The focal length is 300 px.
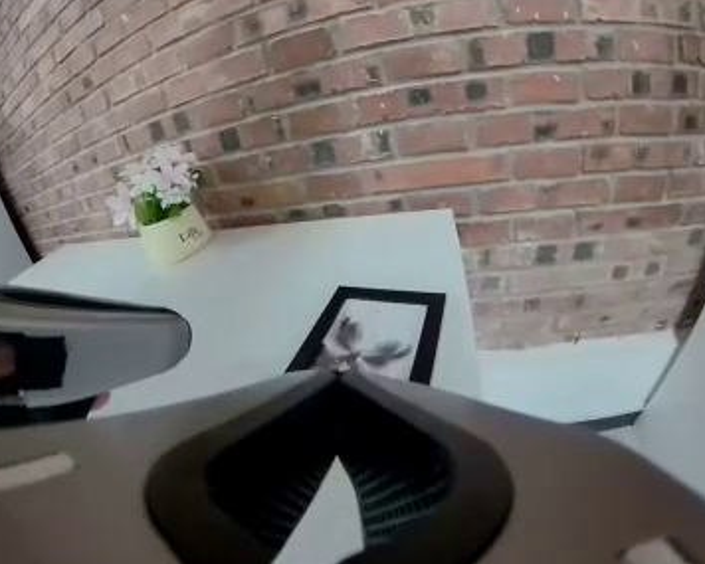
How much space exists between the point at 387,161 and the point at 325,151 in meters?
0.104

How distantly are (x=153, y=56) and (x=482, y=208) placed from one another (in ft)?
2.191

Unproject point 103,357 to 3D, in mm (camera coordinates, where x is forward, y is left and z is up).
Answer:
(89, 88, -31)

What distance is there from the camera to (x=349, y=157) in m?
0.457

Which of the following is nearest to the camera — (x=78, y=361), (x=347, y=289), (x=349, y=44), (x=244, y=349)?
(x=78, y=361)

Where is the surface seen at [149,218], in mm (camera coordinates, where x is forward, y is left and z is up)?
(418, 330, 93)

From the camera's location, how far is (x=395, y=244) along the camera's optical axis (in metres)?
0.393

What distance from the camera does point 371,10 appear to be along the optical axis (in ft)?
1.026

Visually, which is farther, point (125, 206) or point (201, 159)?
point (201, 159)

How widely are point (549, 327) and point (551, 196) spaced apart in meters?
0.305

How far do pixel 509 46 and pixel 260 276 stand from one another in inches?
18.71

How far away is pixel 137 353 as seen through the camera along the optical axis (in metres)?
0.102

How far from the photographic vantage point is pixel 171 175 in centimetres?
40.7

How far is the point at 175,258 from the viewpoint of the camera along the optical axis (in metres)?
0.473

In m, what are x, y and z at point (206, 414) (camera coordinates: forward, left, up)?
(0.069, 0.036, -0.034)

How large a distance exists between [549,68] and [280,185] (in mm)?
479

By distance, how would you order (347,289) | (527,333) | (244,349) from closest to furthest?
(244,349)
(347,289)
(527,333)

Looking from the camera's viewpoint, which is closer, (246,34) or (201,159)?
(246,34)

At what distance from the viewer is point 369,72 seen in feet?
1.210

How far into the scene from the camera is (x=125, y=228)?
0.676m

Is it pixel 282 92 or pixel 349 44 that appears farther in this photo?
pixel 282 92

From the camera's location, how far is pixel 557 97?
336 millimetres

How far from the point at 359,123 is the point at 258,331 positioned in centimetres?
33.6
